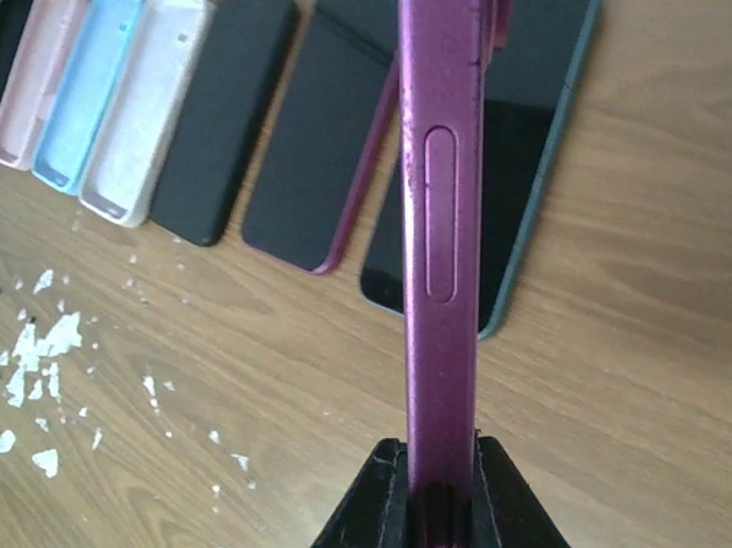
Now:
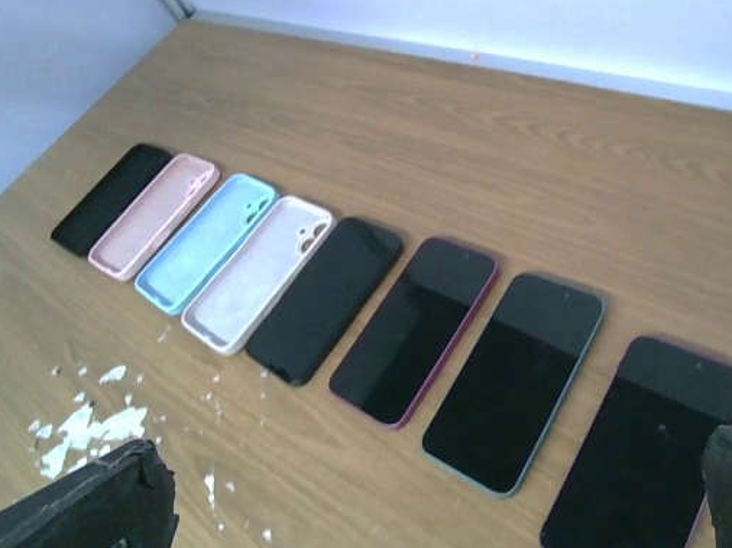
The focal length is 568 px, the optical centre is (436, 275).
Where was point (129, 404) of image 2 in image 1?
[63, 311]
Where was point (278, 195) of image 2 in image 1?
[145, 0]
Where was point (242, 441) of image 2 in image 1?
[170, 329]
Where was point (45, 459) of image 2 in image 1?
[9, 387]
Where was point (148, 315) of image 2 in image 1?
[57, 203]
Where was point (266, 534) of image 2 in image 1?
[213, 436]
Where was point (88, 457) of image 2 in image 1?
[42, 379]
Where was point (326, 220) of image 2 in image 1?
[202, 12]
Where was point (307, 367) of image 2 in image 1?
[214, 218]
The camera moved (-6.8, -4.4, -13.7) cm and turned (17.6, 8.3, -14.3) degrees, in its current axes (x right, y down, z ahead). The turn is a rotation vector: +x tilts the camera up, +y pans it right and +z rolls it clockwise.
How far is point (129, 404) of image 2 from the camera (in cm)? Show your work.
Match in image 1: (63, 311)
Lens distortion: small
Without the rotation = (63, 311) rotated by (-17.6, -8.3, 14.3) degrees = (-110, 385)
Shift in x = -110 − 129 = -239 px
Pixels from centre = -110 − 436 = -546 px
Depth = (focal length × move right − pixels from centre × move ahead) / shift = (568 × (-6.8) − (-546) × (-13.7)) / (-239) = (-3862.4 − 7480.2) / (-239) = -11342.6 / (-239) = 47.5 cm
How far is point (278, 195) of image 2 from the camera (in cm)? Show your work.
Match in image 1: (145, 0)
Lens distortion: small
Without the rotation = (145, 0) rotated by (-17.6, -8.3, 14.3) degrees = (130, 111)
Shift in x = 130 − 278 = -148 px
Pixels from centre = 130 − 436 = -306 px
Depth = (focal length × move right − pixels from centre × move ahead) / shift = (568 × (-6.8) − (-306) × (-13.7)) / (-148) = (-3862.4 − 4192.2) / (-148) = -8054.6 / (-148) = 54.4 cm
